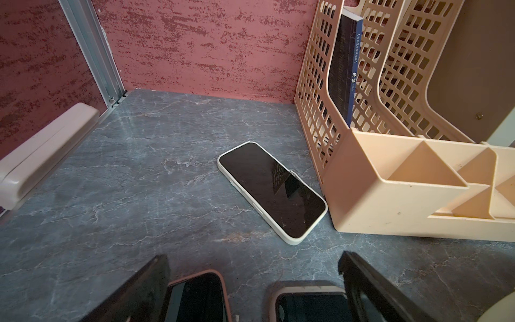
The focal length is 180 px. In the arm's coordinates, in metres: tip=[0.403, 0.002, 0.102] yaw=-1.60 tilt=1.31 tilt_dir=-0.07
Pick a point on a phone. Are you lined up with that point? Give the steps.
Phone: pixel (285, 200)
Spot straight below the gripper: (243, 305)
Error right in the image ≈ 0.047 m
Error up in the image ≈ 0.099 m
Image right, in the arm's axes = (cos(yaw), sin(yaw)) = (cos(-1.60), sin(-1.60)) = (-0.029, -1.000)
Image up, in the arm's axes = (-sin(yaw), cos(yaw)) = (1.000, -0.029)
Move = error right × image right + error up × image up = 0.047 × (-0.029, -1.000) + 0.099 × (1.000, -0.029) = (0.098, -0.050) m
New position = tip + move = (0.403, 0.002) + (0.098, -0.050) = (0.501, -0.048) m
Length of the move = √(0.098² + (-0.050)²) = 0.110 m
Lined up (within 0.02 m)? 0.110 ≥ 0.02, so no
